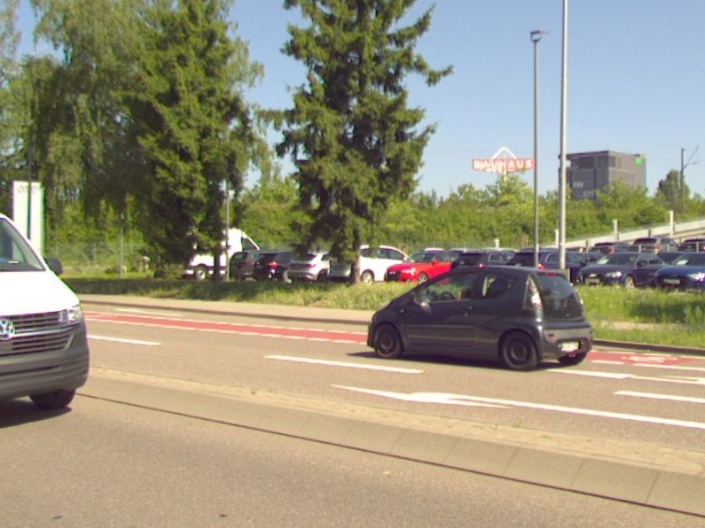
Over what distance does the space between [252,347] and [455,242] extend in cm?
6353

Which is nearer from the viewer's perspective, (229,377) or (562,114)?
(229,377)

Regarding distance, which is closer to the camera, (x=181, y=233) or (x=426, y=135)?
(x=426, y=135)

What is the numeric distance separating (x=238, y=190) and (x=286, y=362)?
23779 mm

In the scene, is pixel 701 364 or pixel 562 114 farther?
pixel 562 114

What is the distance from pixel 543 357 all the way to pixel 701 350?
5.17 m

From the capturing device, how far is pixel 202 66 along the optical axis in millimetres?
35145

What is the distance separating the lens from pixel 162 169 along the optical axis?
34.8m

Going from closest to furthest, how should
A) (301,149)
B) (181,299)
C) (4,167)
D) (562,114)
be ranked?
1. (562,114)
2. (301,149)
3. (181,299)
4. (4,167)

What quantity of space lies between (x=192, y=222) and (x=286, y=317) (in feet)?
32.1

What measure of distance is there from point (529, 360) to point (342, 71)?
1920 cm

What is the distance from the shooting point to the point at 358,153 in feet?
96.0

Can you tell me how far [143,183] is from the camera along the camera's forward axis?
37497mm

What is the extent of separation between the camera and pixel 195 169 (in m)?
33.5

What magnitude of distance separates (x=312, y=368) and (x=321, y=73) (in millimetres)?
18815

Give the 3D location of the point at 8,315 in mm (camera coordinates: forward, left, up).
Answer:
(9275, 3435, -499)

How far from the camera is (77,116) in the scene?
36.8 metres

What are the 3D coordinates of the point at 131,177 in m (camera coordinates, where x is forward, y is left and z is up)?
(36.94, 8.91, 3.43)

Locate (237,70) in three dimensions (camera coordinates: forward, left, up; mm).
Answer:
(42950, 5478, 9080)

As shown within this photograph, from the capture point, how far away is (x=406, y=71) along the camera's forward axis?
29.5 metres

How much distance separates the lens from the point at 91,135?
4071 centimetres

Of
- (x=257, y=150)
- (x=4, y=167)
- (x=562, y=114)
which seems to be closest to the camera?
(x=562, y=114)

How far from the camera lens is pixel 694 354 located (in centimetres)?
1494
